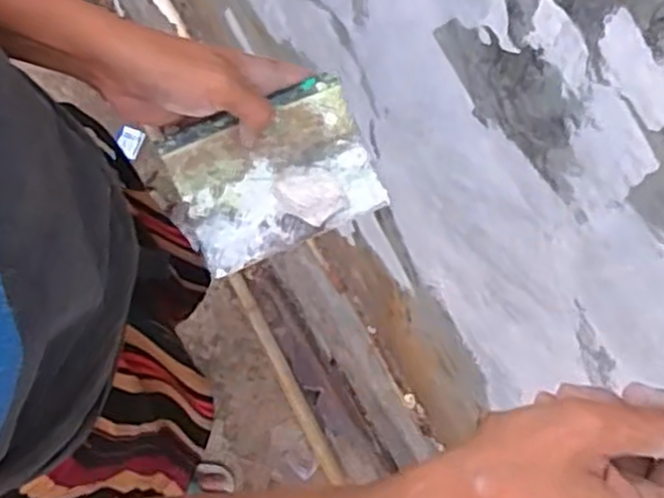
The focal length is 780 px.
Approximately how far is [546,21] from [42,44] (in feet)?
0.904

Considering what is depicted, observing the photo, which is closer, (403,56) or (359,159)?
(359,159)

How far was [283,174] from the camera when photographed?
18.71 inches

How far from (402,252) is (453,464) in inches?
24.50

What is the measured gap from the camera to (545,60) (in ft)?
1.478

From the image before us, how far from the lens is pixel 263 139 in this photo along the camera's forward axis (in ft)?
1.569

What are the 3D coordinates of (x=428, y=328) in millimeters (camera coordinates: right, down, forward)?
(124, 102, 1017)

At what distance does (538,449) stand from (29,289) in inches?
8.16

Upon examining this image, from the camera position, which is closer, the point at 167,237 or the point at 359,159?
the point at 359,159

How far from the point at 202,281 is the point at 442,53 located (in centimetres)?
81.1

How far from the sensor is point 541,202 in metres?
0.550

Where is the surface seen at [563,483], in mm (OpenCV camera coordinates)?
(88, 89, 300)

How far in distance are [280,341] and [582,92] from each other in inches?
39.20

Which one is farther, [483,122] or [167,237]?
[167,237]

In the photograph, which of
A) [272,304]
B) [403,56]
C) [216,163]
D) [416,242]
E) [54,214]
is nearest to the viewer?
[54,214]

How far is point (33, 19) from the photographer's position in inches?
16.33

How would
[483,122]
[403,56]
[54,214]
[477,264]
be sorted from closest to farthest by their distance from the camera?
[54,214] → [483,122] → [403,56] → [477,264]

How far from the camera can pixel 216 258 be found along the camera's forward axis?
47.3cm

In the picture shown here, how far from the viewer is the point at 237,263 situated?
0.475m

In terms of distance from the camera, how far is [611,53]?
393 mm

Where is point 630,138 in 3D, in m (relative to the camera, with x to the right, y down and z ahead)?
(0.156, -0.057, 0.416)

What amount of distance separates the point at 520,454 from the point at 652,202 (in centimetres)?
18.7

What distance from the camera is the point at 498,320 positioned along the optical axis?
753 millimetres
